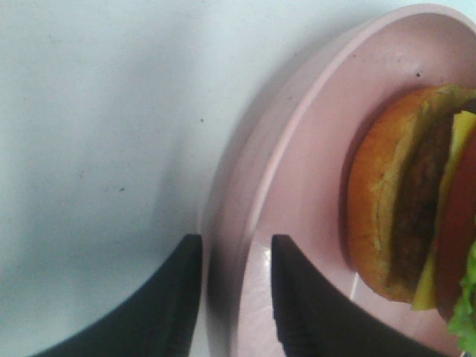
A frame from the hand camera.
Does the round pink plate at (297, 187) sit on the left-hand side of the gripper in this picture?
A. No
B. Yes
A
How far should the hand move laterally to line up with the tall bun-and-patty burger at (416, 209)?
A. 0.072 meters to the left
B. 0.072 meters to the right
B
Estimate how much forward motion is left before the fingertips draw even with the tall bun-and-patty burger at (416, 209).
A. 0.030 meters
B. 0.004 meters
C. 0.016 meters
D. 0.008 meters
A
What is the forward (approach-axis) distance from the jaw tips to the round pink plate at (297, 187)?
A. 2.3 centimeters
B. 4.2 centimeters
B
